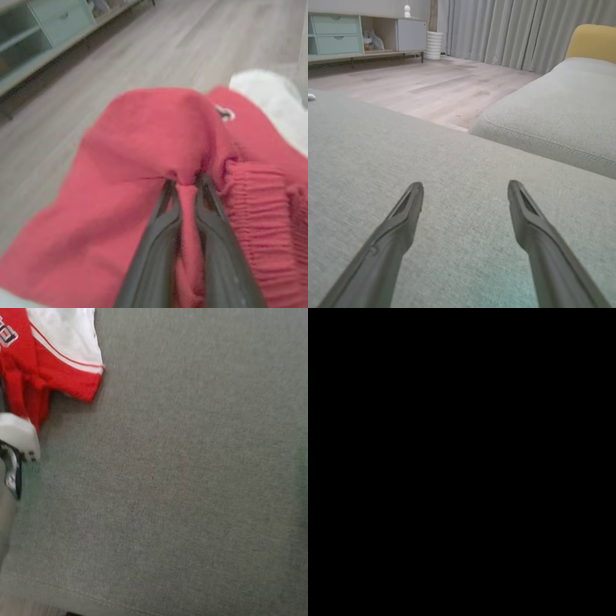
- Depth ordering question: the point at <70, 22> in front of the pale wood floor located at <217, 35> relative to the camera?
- Nope.
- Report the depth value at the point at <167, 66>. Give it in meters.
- 1.38 meters.
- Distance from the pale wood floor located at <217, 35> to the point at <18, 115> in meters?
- 1.29 meters.
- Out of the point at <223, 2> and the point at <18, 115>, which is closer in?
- The point at <18, 115>.
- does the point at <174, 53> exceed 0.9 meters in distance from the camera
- Yep.
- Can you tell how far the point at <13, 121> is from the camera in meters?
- 1.53 meters.
